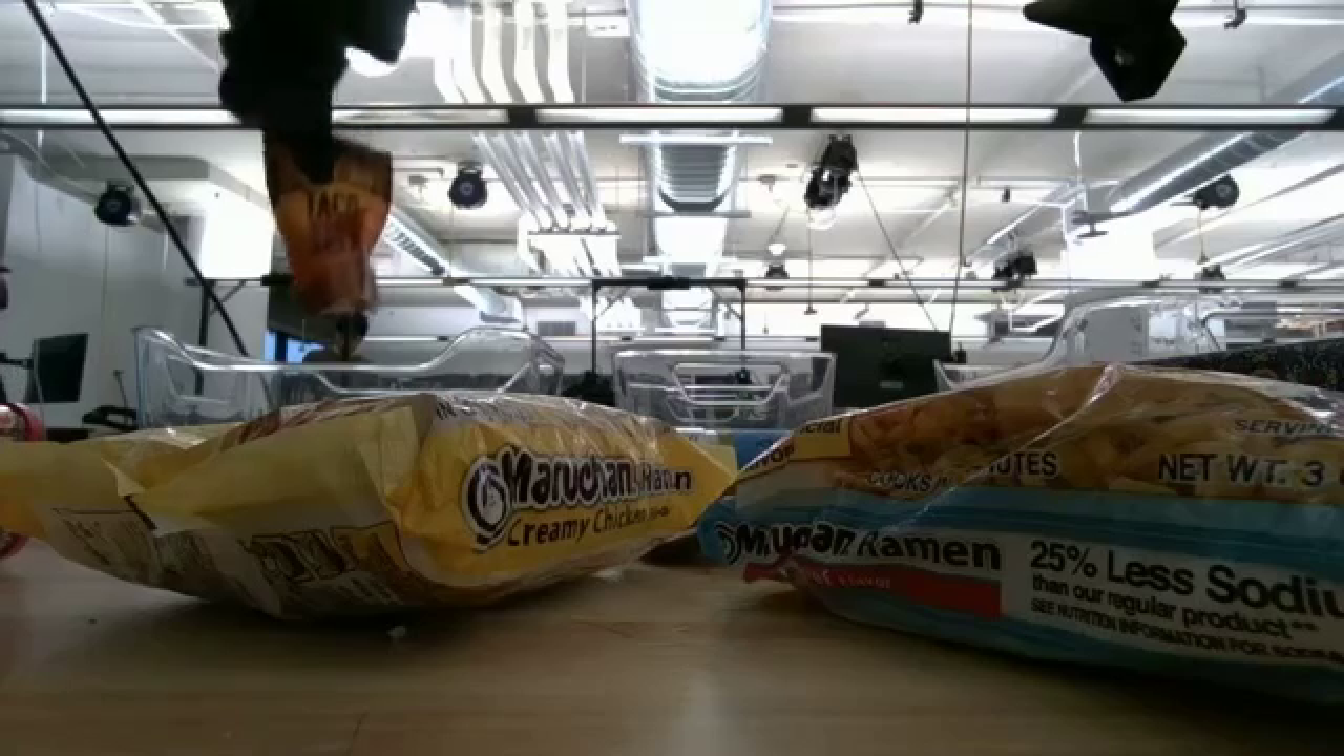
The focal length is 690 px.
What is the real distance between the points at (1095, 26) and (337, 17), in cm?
46.9
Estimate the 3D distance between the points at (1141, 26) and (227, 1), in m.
0.551
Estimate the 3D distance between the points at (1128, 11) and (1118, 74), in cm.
5.5
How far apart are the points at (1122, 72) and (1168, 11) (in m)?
0.041
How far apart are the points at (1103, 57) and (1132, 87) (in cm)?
4.2
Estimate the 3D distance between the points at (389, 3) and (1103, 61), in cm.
48.6
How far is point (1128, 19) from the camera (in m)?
0.406
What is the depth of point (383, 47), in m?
0.488
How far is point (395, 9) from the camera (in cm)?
46.9
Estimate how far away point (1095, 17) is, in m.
0.407
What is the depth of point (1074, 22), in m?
0.408
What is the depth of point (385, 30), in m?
0.464
